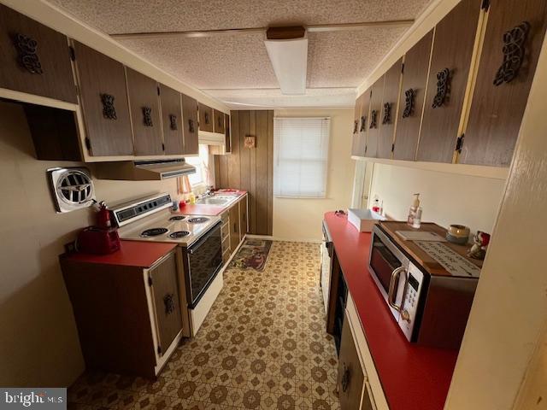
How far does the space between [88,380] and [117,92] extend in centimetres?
209

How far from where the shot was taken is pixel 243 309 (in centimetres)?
242

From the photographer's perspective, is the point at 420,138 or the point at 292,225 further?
the point at 292,225

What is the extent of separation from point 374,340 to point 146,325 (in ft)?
4.82

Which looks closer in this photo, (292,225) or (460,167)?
(460,167)

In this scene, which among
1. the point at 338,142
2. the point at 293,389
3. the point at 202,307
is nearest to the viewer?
the point at 293,389

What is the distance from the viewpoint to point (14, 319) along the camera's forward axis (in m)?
1.26

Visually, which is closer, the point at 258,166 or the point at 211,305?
the point at 211,305

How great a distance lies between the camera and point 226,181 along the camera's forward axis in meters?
4.11

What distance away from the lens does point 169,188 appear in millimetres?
2676

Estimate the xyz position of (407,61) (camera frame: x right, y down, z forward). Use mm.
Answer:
(775, -829, 1278)

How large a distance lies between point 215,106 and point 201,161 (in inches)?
34.9

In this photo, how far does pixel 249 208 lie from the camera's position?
4152mm

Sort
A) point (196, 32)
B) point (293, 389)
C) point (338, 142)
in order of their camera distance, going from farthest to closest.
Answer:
point (338, 142), point (293, 389), point (196, 32)

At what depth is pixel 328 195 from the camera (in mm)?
3953

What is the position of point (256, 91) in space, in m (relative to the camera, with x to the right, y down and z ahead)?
(-0.20, -1.38, 2.69)

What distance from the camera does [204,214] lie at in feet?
8.51

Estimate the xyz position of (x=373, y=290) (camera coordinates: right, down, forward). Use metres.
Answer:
(0.59, 0.51, 1.31)

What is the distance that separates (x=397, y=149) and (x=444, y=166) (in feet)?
1.63

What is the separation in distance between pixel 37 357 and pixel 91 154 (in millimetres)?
1313

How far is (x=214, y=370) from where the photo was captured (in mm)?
1749

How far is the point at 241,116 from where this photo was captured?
3797 millimetres

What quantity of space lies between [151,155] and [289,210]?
267cm
